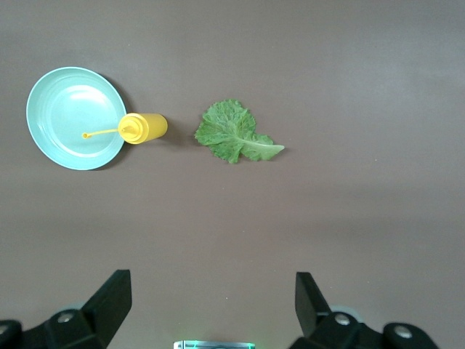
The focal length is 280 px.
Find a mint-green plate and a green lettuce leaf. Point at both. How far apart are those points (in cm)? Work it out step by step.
Mint-green plate: pixel (73, 102), depth ≈ 56.1 cm
Green lettuce leaf: pixel (227, 129), depth ≈ 55.7 cm
Difference in the image plane ≈ 31.3 cm
Depth difference = 56.1 - 55.7 = 0.4 cm
Straight-line distance = √(difference in the image plane² + depth difference²) = √(31.3² + 0.4²) = 31.3 cm
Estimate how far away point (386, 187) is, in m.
0.594
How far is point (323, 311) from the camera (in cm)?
11.3
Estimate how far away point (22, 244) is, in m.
0.633
